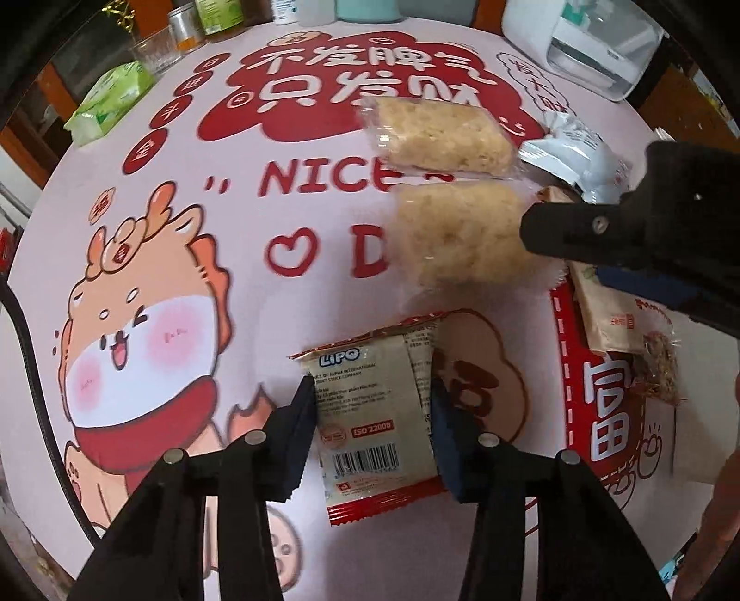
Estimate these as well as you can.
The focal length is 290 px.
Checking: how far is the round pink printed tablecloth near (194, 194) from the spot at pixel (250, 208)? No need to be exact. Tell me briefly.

It comes to 2 inches.

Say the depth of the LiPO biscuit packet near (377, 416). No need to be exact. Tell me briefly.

Roughly 4 inches from the viewpoint.

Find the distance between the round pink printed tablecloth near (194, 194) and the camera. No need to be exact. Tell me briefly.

6 inches or so.

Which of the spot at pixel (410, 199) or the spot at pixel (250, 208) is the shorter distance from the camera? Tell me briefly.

The spot at pixel (410, 199), I think.

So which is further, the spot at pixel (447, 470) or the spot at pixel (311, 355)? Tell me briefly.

I'd go with the spot at pixel (311, 355).

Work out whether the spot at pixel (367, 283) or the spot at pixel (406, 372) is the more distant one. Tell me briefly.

The spot at pixel (367, 283) sits farther back.

